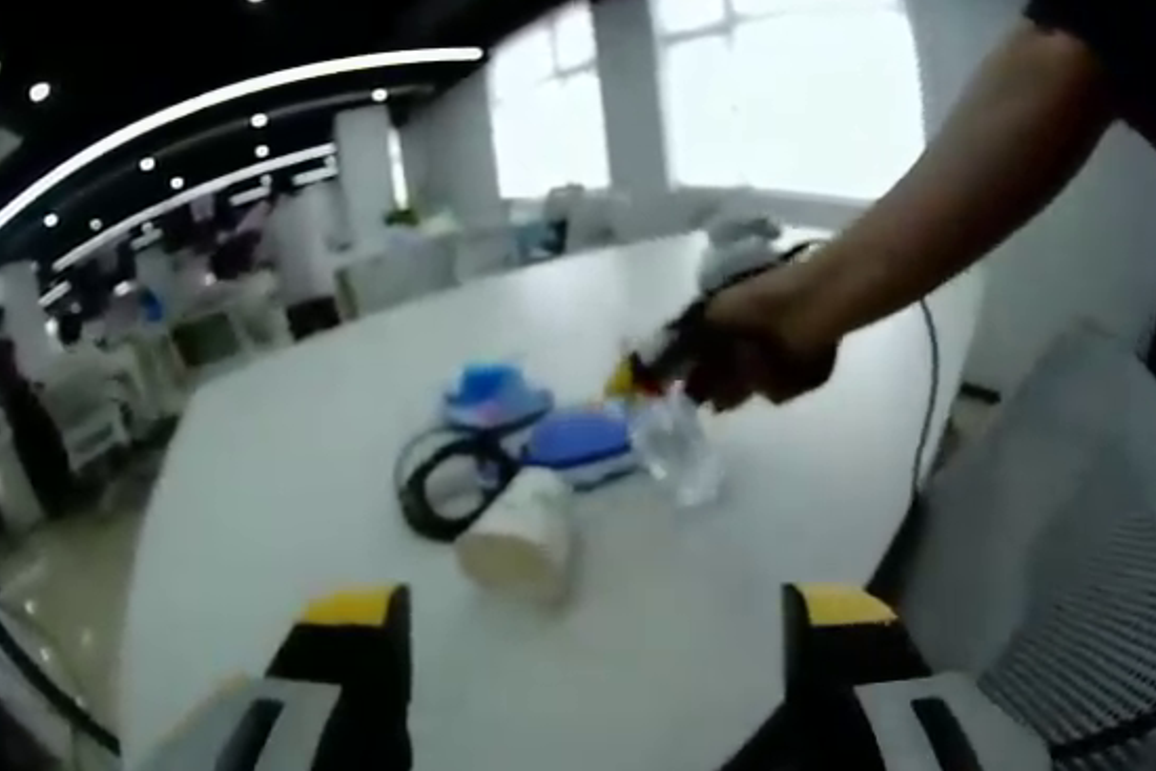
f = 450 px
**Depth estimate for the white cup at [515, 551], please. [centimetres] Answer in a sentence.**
Seen from the camera, the white cup at [515, 551] lies at a depth of 26.4 cm.

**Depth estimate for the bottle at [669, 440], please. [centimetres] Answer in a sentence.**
Seen from the camera, the bottle at [669, 440] lies at a depth of 35.6 cm.

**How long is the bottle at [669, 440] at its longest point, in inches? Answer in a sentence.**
The overall length of the bottle at [669, 440] works out to 3.9 in.

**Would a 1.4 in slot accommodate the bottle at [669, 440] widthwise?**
No.

